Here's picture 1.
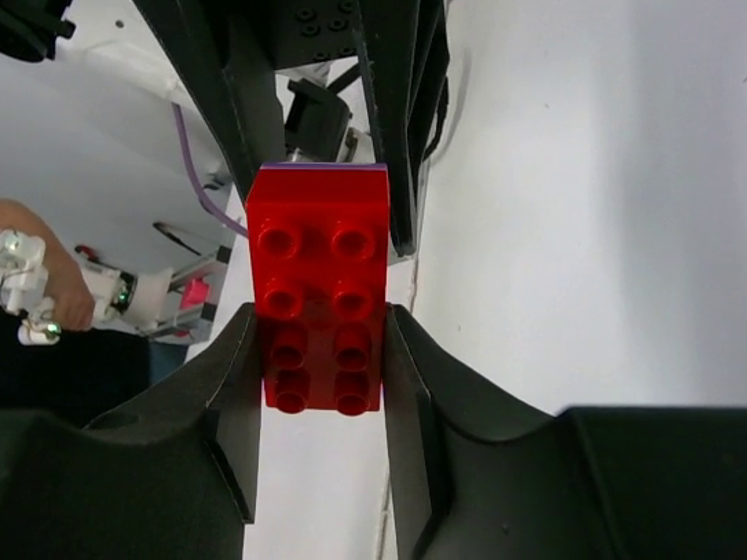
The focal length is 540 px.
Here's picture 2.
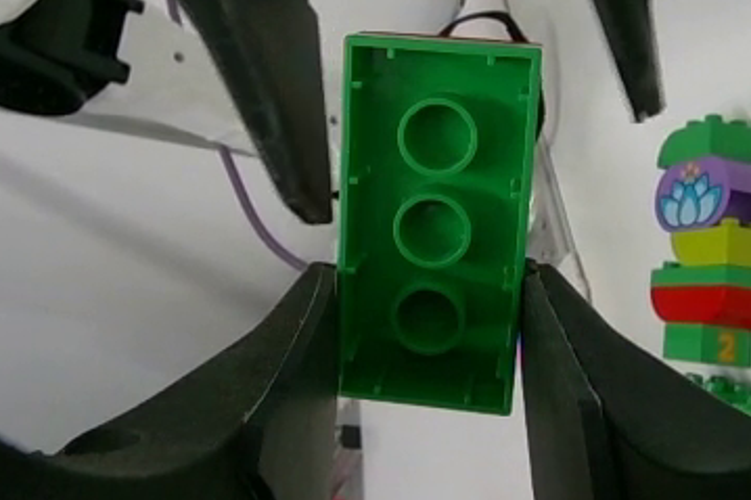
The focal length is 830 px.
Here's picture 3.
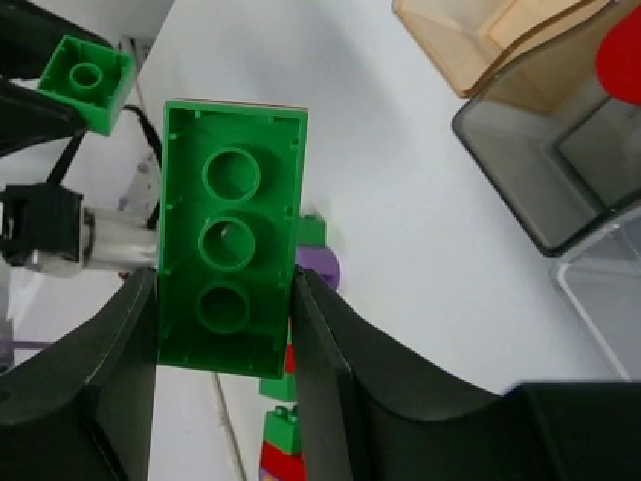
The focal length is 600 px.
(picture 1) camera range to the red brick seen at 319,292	128mm
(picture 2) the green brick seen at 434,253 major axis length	63mm
